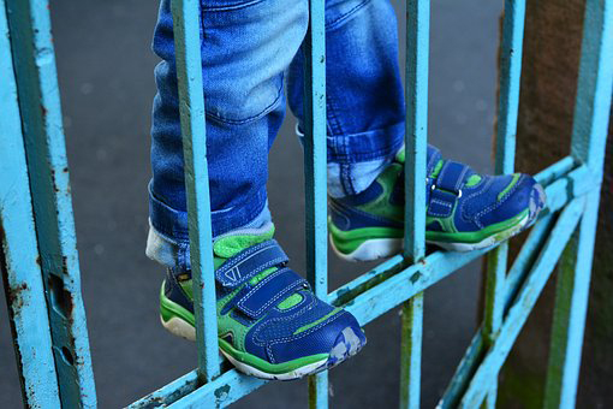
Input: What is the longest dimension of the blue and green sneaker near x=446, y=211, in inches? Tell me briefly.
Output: About 7.1in, I think.
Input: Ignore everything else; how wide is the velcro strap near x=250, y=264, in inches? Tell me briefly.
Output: About 0.8in, judging by the image.
